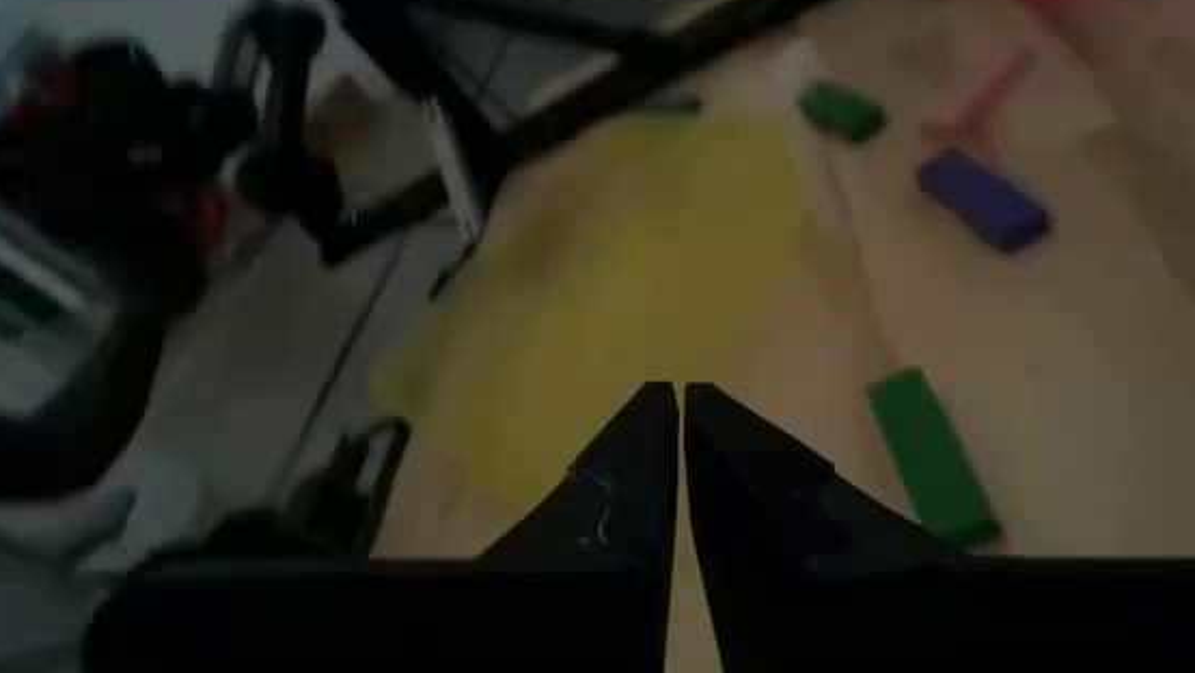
Input: Of the left or right border of the picture, which does the blue block seen at x=1006, y=218 sit nearer to?
Output: right
Input: Is the sign of range_to(the pink block seen at x=967, y=111) minus range_to(the green block seen at x=943, y=490) negative or positive?
Output: positive
Input: Rotating the picture 90 degrees counterclockwise, which would sit farther left, the green block seen at x=943, y=490 or the pink block seen at x=967, y=111?
Output: the pink block
Input: If the camera may only move in a straight line, which of the green block seen at x=943, y=490 or the pink block seen at x=967, y=111 is the shorter trip to bump?
Output: the green block
Input: Would panning the wrist camera slightly left bring the blue block seen at x=1006, y=218 nearer the image centre?
Output: no
